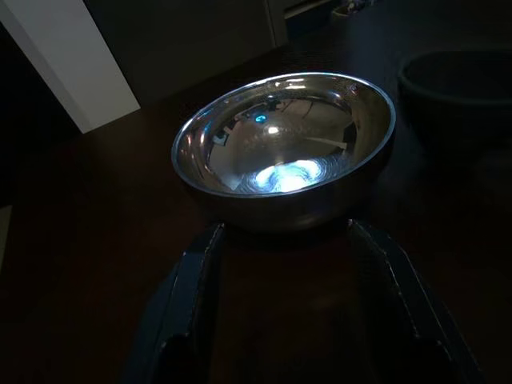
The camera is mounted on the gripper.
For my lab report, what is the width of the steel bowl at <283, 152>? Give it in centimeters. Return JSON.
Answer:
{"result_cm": 14.5}
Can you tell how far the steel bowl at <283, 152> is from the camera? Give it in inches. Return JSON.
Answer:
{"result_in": 11.4}
